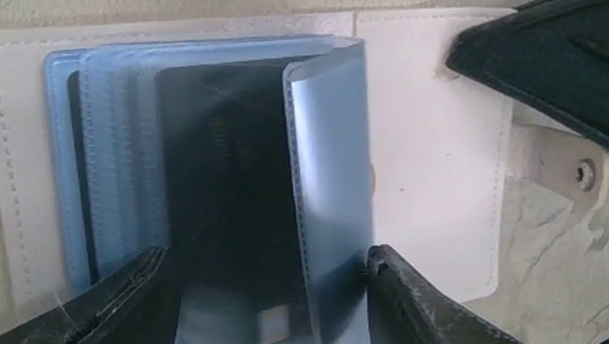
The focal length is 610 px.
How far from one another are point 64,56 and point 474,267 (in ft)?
0.540

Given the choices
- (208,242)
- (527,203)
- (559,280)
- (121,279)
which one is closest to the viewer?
(121,279)

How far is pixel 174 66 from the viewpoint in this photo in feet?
0.482

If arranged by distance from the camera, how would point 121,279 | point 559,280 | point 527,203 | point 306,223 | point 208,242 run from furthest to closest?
point 559,280 > point 527,203 > point 208,242 > point 306,223 > point 121,279

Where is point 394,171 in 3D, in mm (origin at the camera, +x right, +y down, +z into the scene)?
(30, 0, 201)

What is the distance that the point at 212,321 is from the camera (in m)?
0.168

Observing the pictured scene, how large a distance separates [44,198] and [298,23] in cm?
8.2

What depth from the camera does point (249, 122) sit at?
15.7 centimetres

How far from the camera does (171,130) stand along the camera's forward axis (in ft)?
0.492

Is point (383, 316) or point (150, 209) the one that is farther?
point (150, 209)

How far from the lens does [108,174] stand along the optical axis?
0.148 metres

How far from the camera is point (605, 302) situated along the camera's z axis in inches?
11.36

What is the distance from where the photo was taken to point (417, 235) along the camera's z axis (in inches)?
8.38

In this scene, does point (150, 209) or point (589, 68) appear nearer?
point (150, 209)

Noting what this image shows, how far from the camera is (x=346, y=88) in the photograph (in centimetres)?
14.1

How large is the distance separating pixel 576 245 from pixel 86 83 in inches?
8.55

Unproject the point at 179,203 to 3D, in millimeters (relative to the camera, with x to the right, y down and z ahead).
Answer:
(-32, 8, 155)

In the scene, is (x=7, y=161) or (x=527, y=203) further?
(x=527, y=203)

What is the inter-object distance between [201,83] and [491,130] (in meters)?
0.116

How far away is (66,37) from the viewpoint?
14.3 cm

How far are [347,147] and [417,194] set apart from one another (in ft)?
0.238

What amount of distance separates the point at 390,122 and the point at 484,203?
0.187 feet

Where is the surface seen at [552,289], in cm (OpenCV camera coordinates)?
(10.7, 5.1, 26.5)
